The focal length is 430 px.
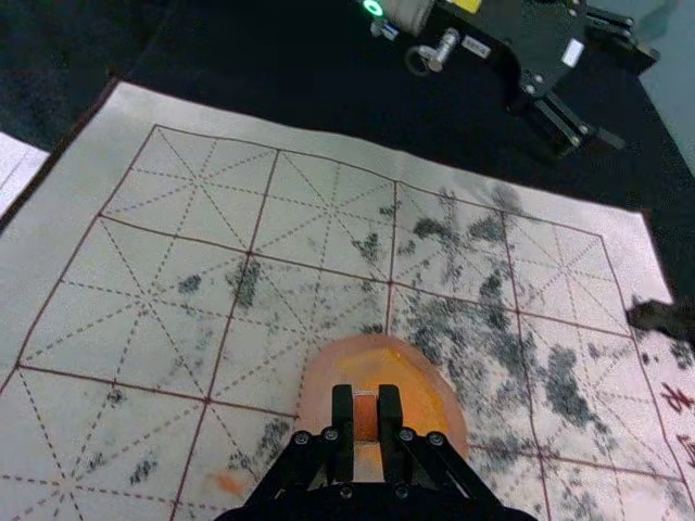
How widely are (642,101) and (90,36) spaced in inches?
32.59

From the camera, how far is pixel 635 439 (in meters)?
0.276

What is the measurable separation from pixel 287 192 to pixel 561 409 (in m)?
0.242

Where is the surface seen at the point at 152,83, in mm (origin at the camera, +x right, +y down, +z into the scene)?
(-162, -150, 358)

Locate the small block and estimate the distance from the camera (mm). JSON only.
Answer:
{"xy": [366, 417], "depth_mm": 158}

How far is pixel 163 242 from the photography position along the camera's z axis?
27.6 cm

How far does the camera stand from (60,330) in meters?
0.232

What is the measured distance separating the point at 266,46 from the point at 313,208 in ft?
0.690

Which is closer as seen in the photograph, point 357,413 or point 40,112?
point 357,413

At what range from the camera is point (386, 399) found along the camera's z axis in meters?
0.157

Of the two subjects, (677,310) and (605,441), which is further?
(677,310)

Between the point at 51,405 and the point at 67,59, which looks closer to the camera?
the point at 51,405

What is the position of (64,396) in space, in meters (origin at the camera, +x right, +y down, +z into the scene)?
(-0.143, 0.069, 0.216)

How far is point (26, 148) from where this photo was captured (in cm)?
91.1

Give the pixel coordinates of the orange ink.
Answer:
[407, 394]

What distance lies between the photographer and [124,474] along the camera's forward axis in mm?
204

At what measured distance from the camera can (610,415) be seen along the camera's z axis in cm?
28.2

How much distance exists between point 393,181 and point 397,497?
0.920ft

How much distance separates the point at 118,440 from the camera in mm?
211
